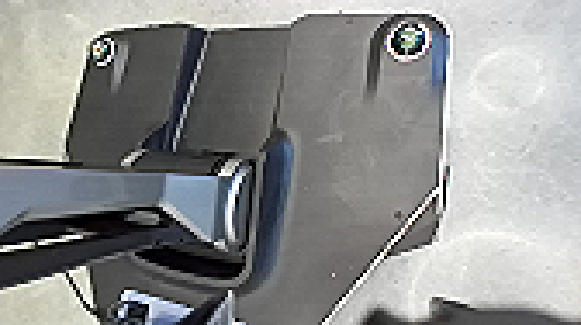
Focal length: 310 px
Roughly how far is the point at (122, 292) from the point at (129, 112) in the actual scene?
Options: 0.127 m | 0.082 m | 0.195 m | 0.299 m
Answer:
0.299 m
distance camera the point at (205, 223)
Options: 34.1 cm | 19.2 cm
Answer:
34.1 cm
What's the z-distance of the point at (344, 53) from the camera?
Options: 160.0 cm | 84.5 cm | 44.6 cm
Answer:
44.6 cm
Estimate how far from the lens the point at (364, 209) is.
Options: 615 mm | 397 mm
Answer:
397 mm
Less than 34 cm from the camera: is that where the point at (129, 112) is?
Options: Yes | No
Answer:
No
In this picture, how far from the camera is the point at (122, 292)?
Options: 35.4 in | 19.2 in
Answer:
19.2 in
